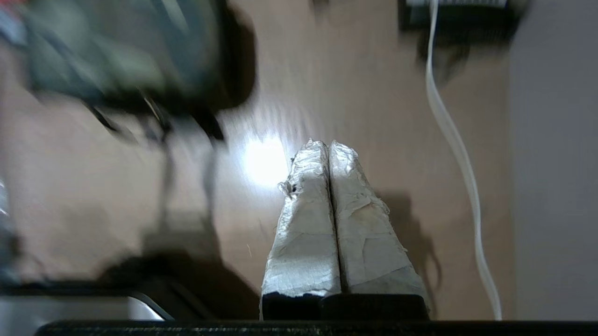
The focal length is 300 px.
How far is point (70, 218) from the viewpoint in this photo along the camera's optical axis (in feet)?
2.069

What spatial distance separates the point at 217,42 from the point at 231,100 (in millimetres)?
167

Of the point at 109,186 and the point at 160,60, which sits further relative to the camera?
the point at 109,186

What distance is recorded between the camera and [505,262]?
1.913ft

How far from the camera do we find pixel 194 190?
61.6 cm

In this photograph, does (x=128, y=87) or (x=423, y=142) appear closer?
(x=128, y=87)

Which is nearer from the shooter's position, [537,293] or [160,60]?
[160,60]

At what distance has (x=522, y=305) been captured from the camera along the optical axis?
0.569 metres

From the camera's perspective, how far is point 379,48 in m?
0.600

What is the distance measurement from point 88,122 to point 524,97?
0.859 metres

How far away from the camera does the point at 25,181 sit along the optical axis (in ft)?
2.095

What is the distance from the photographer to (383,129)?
0.596m

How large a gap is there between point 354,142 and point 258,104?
0.209 meters

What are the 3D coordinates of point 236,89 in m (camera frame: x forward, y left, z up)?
(0.609, 0.128, 0.161)

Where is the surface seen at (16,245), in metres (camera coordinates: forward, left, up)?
(0.637, 0.604, -0.163)

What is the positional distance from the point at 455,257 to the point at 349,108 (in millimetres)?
359

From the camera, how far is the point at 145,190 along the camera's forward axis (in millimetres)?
622
